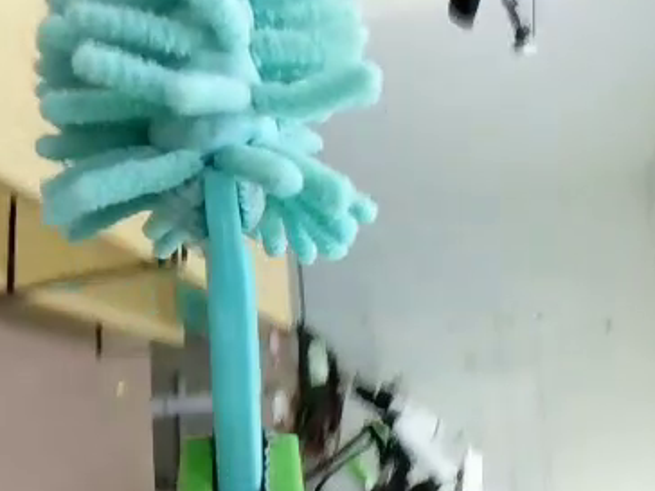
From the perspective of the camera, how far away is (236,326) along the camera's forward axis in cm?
13.2

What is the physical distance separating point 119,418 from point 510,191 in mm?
3041

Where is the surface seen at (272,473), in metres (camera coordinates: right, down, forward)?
(-0.011, 0.047, 0.128)

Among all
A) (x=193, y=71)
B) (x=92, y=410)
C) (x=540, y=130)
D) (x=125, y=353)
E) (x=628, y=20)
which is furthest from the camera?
(x=540, y=130)

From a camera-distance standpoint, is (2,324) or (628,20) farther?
(628,20)

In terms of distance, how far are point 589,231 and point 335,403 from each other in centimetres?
177.7

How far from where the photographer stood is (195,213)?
14.8 centimetres

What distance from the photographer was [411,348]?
3644 mm

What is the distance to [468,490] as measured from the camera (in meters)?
0.824

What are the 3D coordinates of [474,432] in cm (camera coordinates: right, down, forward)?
(82.6, 100.6, 343.7)

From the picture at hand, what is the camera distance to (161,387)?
10.049ft

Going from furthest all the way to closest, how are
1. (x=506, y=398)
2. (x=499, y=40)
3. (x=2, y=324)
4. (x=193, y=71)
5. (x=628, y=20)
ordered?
(x=506, y=398) → (x=499, y=40) → (x=628, y=20) → (x=2, y=324) → (x=193, y=71)

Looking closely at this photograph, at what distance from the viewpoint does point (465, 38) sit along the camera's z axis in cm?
250.2

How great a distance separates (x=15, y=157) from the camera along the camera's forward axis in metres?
0.386

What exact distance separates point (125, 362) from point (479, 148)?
258.2 cm

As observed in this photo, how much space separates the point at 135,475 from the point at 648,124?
9.268 ft

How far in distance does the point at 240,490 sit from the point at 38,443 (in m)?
0.833

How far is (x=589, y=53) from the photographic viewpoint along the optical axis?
246.1 cm

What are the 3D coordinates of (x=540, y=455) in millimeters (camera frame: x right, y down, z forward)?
(1185, 1105, 3302)

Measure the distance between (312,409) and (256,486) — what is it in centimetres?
245.1

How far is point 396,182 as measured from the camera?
146.65 inches

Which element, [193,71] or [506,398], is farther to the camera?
[506,398]

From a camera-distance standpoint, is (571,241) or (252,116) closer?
(252,116)
